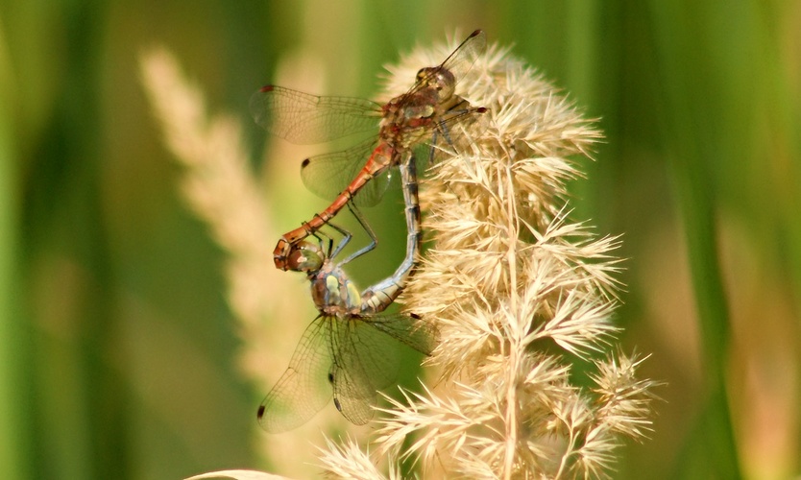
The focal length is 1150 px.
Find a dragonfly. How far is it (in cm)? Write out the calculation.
Pixel: (350, 332)
Endpoints: (292, 428), (413, 159)
Size in pixels = √((413 − 292)² + (428 − 159)²) = 295 px
True size ≈ 4.6 cm
Distance from the camera = focal length × true size / size in pixels = 1150 × 4.6 / 295 = 17.9 cm
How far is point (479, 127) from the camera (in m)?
0.144
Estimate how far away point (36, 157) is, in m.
0.228
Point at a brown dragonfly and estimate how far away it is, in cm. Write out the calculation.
Pixel: (371, 153)
Endpoints: (273, 252), (484, 49)
Size in pixels = √((484 − 273)² + (252 − 49)²) = 293 px
True size ≈ 4.8 cm
Distance from the camera = focal length × true size / size in pixels = 1150 × 4.8 / 293 = 18.8 cm
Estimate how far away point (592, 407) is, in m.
0.136
